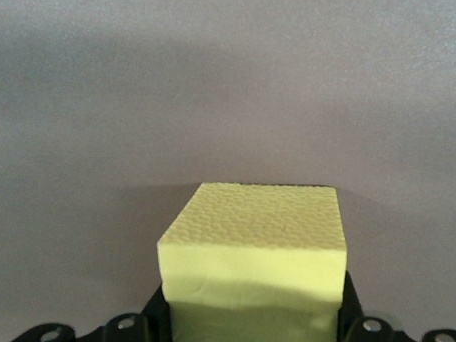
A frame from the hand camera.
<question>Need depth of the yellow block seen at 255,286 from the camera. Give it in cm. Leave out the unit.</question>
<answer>12.4</answer>
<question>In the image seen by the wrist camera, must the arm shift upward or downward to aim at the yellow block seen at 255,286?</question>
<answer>up</answer>
